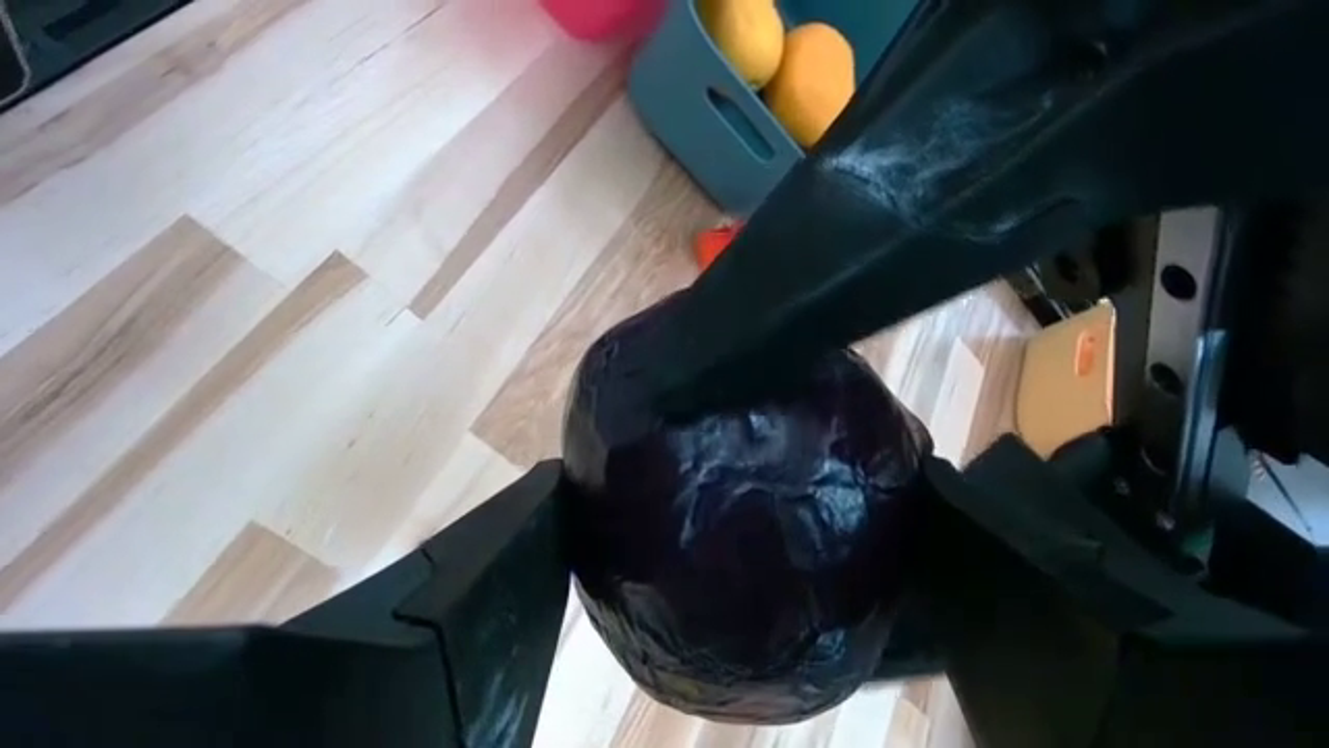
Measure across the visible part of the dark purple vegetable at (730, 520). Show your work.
True span ~ 4.8 cm
Opposite edges: (569, 477), (906, 569)
Span in the image = sqrt((906 - 569)**2 + (569 - 477)**2) = 349 px
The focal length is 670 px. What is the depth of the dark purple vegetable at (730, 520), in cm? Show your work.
Distance = focal length * true span / span in the image = 670 * 4.8 / 349 = 9.2 cm
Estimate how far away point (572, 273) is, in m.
0.336
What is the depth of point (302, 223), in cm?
26.5
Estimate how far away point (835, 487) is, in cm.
8.6
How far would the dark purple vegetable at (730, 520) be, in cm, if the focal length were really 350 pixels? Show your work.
Distance = focal length * true span / span in the image = 350 * 4.8 / 349 = 4.8 cm
